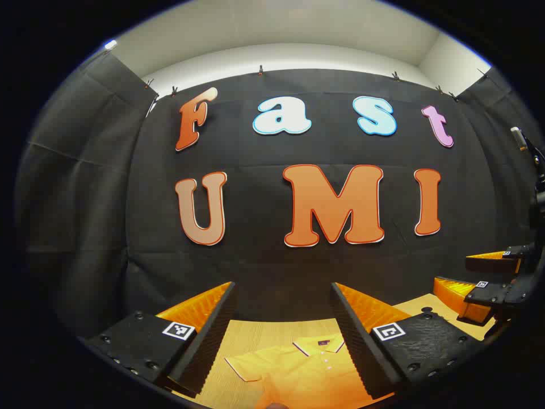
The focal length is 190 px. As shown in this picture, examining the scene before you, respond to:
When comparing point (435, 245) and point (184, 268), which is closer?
point (435, 245)

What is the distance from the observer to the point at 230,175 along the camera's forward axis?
0.69 metres

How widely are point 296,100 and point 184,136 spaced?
0.60m

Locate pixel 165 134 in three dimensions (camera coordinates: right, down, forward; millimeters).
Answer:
(-616, -449, 836)

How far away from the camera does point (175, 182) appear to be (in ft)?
2.44

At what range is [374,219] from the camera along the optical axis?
1.849ft

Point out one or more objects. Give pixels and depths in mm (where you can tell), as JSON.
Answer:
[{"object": "yellow-orange polo shirt", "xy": [296, 372]}, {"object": "wooden table", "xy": [261, 332], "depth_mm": 560}]

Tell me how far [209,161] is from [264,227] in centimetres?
39.9

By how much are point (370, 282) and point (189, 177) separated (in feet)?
2.91

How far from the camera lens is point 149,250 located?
0.68 metres

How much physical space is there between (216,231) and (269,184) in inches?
11.52

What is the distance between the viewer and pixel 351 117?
2.202 ft

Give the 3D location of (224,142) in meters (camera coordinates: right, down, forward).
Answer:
(-0.213, -0.306, 0.737)

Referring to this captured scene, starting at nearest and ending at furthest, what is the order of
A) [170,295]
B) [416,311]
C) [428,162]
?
[416,311]
[428,162]
[170,295]

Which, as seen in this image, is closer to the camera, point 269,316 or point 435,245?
point 435,245

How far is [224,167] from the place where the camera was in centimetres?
71.3

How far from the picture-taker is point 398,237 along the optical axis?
1.675 feet

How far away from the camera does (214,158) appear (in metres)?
0.73
